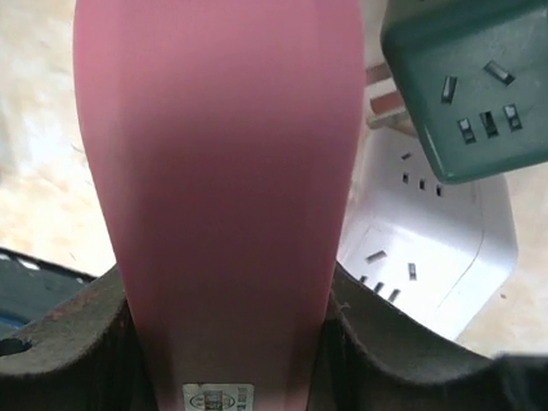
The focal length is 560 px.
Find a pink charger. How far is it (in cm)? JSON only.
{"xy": [220, 31], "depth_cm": 5.7}
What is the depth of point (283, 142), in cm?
6.1
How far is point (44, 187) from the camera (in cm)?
30.8
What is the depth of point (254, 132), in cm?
6.0
